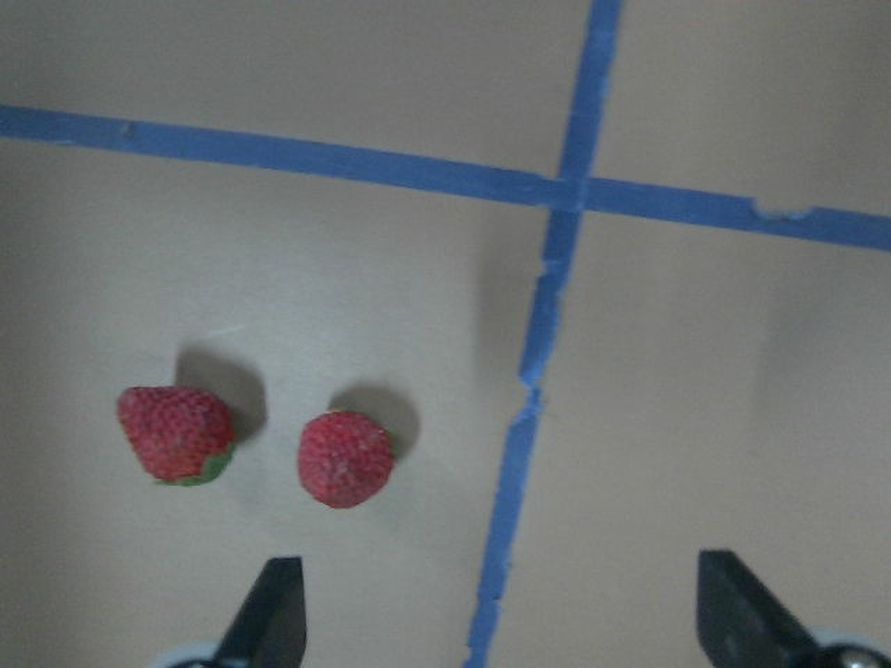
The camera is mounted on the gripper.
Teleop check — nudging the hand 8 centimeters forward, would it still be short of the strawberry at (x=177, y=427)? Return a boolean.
False
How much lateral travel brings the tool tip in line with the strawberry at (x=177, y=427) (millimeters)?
Left: 96 millimeters.
